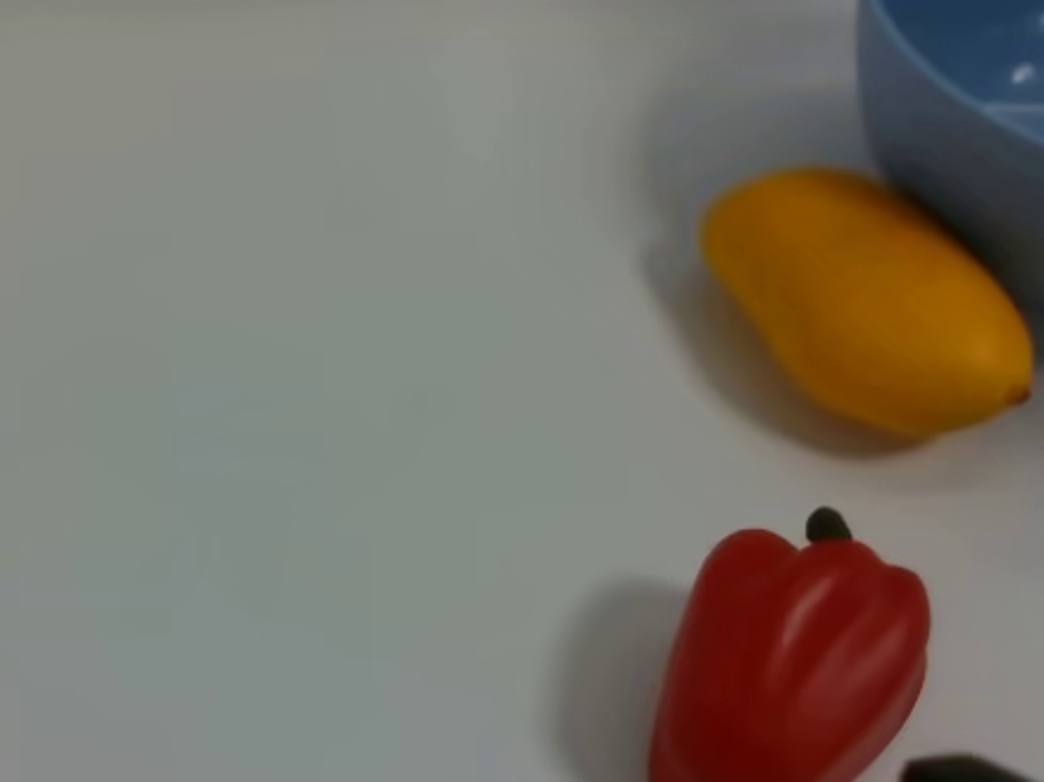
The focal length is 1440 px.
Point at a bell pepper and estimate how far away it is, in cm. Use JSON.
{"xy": [797, 663], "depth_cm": 30.8}
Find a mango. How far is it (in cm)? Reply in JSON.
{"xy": [873, 306], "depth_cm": 39.6}
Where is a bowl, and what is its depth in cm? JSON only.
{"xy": [973, 10], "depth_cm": 49.3}
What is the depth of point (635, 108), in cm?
52.3
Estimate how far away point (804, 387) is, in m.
0.41
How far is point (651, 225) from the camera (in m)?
0.48
